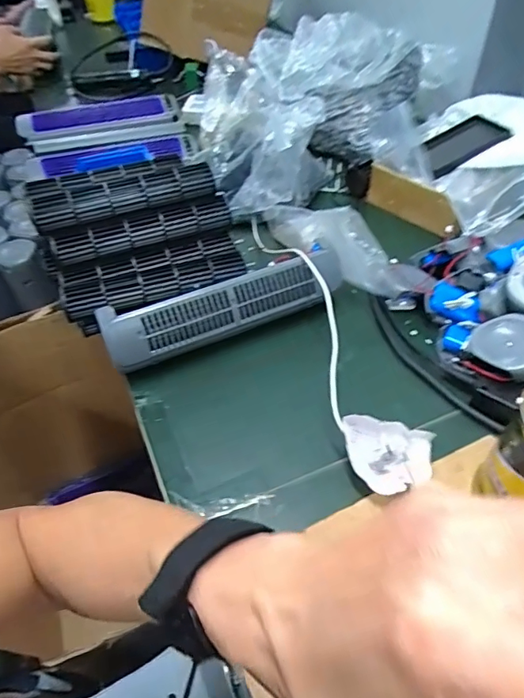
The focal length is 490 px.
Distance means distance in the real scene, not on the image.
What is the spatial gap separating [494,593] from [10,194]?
1.067 meters

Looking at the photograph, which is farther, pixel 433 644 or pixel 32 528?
pixel 32 528

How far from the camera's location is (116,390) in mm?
1023

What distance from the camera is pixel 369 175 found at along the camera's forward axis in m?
0.773

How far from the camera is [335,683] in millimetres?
137

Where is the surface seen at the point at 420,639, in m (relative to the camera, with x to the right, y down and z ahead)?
(0.037, 0.068, 0.116)

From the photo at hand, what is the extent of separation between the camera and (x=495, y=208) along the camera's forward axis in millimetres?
674

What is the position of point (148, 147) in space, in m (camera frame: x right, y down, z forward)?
(-0.194, -0.344, 0.836)

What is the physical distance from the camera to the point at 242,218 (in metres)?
0.749

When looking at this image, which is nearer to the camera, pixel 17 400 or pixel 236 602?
pixel 236 602

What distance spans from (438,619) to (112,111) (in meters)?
0.881

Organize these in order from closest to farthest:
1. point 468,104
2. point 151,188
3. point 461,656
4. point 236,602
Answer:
point 461,656, point 236,602, point 151,188, point 468,104

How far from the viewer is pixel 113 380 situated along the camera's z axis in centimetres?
101.2

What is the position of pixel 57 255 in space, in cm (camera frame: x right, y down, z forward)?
(-24.4, -11.2, 58.5)

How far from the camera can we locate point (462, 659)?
0.366ft

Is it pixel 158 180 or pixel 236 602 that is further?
pixel 158 180

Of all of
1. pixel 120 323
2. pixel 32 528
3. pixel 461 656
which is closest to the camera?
pixel 461 656

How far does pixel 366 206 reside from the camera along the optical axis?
81.1 cm

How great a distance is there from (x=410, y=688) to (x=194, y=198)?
0.576 meters

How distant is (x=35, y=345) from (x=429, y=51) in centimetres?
93.1

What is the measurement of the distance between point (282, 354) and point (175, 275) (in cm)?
16.2

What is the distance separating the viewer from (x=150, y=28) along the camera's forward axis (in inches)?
43.88

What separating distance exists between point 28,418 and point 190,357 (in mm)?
580
